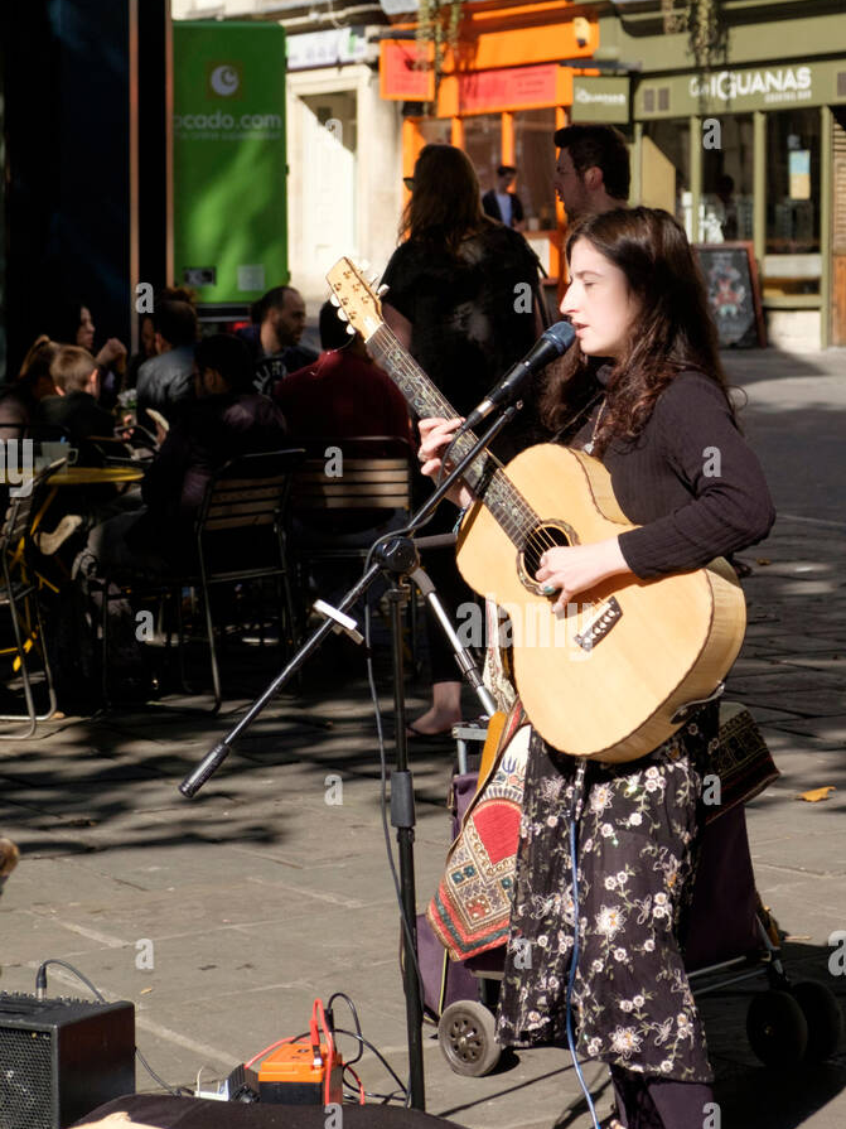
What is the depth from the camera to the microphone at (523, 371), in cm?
417.6
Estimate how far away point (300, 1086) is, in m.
4.566
